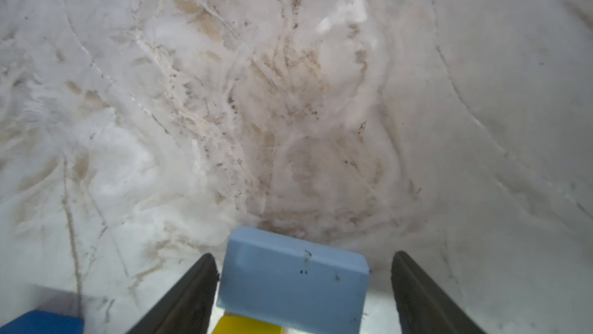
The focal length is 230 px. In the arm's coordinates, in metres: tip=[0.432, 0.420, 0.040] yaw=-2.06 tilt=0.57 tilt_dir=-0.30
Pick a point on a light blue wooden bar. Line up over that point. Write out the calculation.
Light blue wooden bar: at (293, 281)
Going straight down, the gripper lands at: (303, 261)
Error right in the image ~ -0.005 m
Error up in the image ~ -0.008 m
Image right, in the arm's axes = (cos(yaw), sin(yaw)) = (cos(-2.06), sin(-2.06)) = (-0.470, -0.883)
Image up, in the arm's axes = (-sin(yaw), cos(yaw)) = (0.883, -0.470)
Move = error right * image right + error up * image up = -0.005 * (-0.470, -0.883) + (-0.008) * (0.883, -0.470) = (-0.005, 0.008) m
New position = tip + move = (0.432, 0.420) + (-0.005, 0.008) = (0.427, 0.428) m
Distance to move = sqrt((-0.005)**2 + 0.008**2) = 0.009 m
Lined up already (within 0.02 m)? 0.009 < 0.02, so yes
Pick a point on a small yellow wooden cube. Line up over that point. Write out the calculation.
Small yellow wooden cube: at (245, 327)
Going straight down, the gripper lands at: (303, 261)
Error right in the image ~ -0.027 m
Error up in the image ~ -0.032 m
Image right, in the arm's axes = (cos(yaw), sin(yaw)) = (cos(-2.06), sin(-2.06)) = (-0.470, -0.883)
Image up, in the arm's axes = (-sin(yaw), cos(yaw)) = (0.883, -0.470)
Move = error right * image right + error up * image up = -0.027 * (-0.470, -0.883) + (-0.032) * (0.883, -0.470) = (-0.016, 0.039) m
New position = tip + move = (0.432, 0.420) + (-0.016, 0.039) = (0.416, 0.459) m
Distance to move = sqrt((-0.016)**2 + 0.039**2) = 0.042 m
Lined up already (within 0.02 m)? 0.042 >= 0.02, so no
